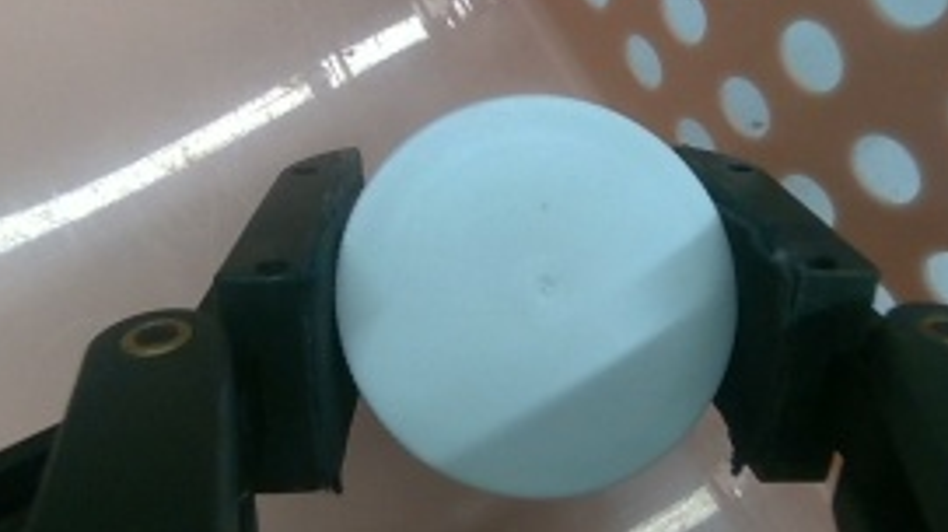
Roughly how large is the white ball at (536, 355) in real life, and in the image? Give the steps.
Actual size ≈ 3.7 cm
Edge pixels: (536, 96), (536, 495)
Apparent size = 495 − 96 = 399 px
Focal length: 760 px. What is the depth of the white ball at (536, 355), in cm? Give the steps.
Depth = focal length × actual size / apparent size = 760 × 3.7 / 399 = 7.0 cm
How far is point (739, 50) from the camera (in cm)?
9.6
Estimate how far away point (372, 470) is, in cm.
12.5
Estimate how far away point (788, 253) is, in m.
0.066
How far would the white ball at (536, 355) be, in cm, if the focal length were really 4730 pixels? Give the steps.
Depth = focal length × actual size / apparent size = 4730 × 3.7 / 399 = 43.9 cm
